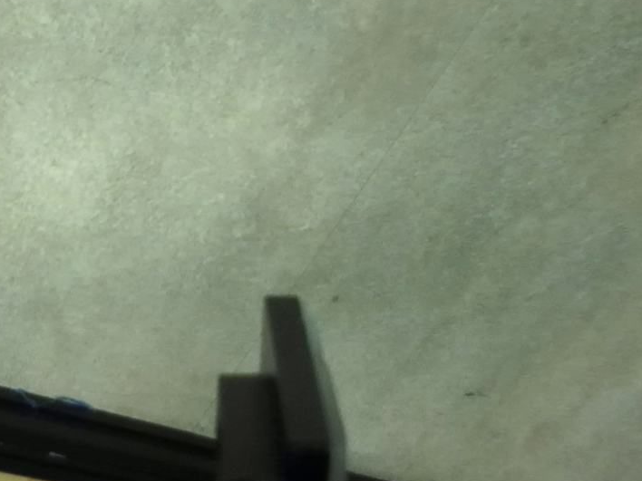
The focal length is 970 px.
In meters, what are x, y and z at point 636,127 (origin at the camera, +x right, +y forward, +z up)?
(0.103, 0.344, 0.037)

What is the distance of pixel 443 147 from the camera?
317mm

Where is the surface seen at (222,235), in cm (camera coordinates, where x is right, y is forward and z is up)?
(-3.1, 30.2, 0.1)

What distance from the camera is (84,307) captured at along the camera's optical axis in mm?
297

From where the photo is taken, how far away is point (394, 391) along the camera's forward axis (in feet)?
1.223

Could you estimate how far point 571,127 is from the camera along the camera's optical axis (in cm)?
33.3

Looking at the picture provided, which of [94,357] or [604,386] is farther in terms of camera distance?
[604,386]

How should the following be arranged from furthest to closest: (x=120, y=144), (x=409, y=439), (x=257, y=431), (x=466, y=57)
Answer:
(x=409, y=439), (x=466, y=57), (x=120, y=144), (x=257, y=431)

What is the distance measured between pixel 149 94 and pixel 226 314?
3.39 inches

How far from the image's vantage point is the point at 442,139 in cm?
31.5

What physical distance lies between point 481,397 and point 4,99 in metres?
0.228

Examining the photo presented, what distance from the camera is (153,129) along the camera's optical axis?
273 mm

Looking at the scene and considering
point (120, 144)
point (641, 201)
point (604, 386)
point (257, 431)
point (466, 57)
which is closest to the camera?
point (257, 431)

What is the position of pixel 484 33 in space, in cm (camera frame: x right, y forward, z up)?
(4.7, 30.0, 6.1)

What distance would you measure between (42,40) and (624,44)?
0.597 feet

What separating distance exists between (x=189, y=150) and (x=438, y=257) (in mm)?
104

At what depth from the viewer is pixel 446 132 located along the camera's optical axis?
31.4cm

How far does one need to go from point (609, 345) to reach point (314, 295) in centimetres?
14.0

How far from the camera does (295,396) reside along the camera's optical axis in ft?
0.390

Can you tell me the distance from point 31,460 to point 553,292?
20.1cm

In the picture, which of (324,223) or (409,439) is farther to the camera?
(409,439)

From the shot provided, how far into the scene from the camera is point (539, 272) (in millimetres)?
366

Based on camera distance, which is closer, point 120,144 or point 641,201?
point 120,144
